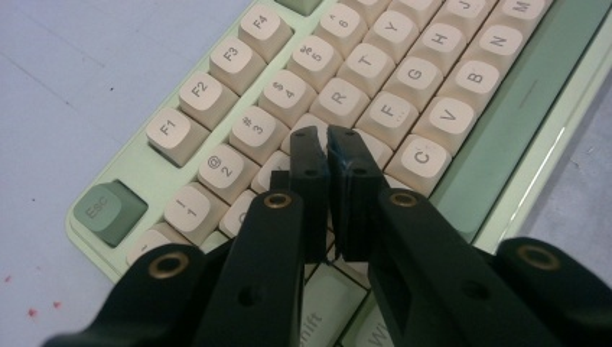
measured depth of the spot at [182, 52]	0.18 meters
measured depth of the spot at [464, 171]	0.11 meters
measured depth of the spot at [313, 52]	0.12 meters
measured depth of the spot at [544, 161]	0.11 meters
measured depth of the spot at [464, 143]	0.11 meters
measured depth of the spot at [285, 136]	0.12 meters
